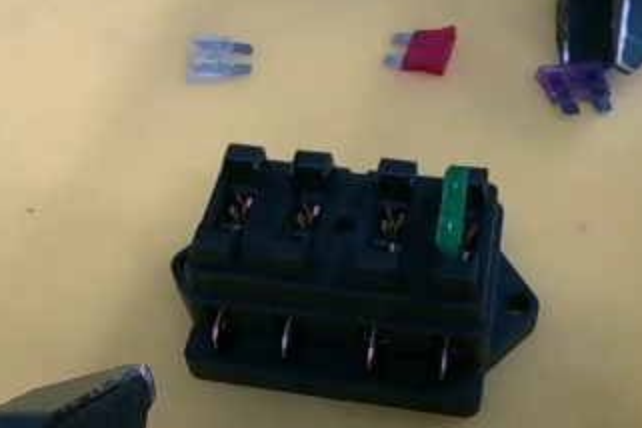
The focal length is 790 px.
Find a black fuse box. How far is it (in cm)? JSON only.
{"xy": [321, 287], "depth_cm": 15.7}
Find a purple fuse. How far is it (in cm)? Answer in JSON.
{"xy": [575, 83], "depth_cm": 21.9}
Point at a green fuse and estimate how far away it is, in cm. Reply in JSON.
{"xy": [451, 227], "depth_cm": 15.4}
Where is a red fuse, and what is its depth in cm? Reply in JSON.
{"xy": [429, 47], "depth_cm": 23.5}
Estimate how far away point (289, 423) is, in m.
0.174
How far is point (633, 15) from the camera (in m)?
0.201
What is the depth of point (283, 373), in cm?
16.8
